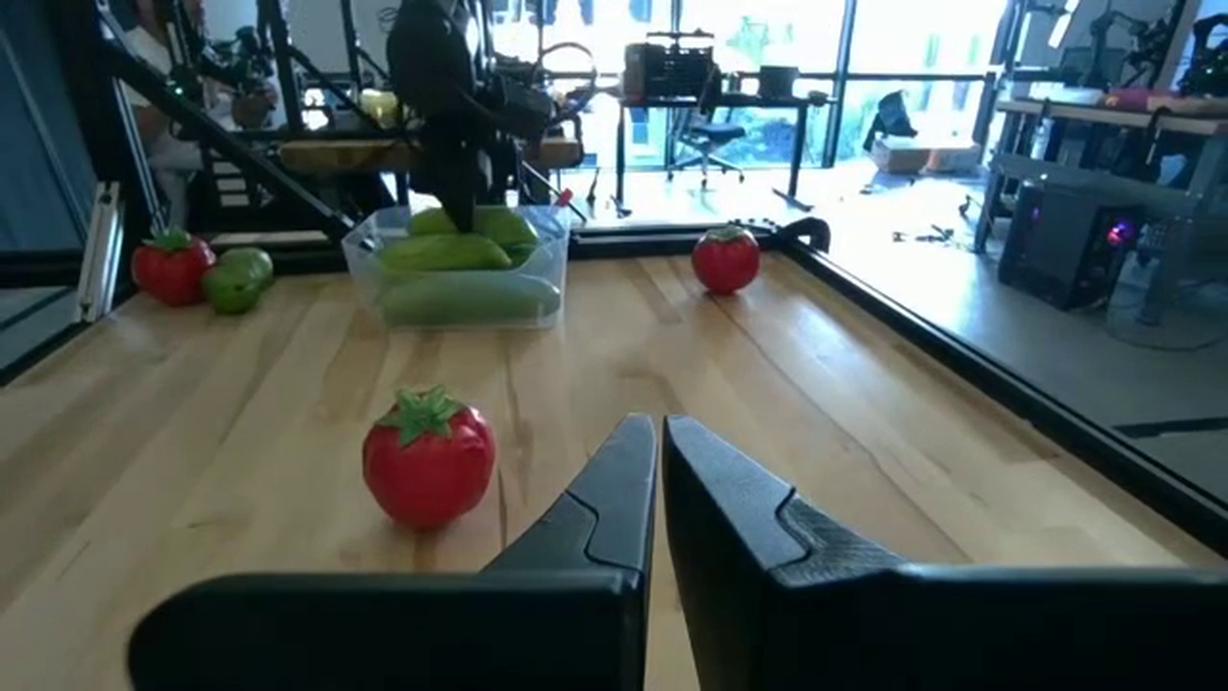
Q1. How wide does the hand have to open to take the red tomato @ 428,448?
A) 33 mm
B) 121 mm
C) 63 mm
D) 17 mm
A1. C

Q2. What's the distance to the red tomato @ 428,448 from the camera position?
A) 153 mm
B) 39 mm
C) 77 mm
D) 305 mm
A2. D

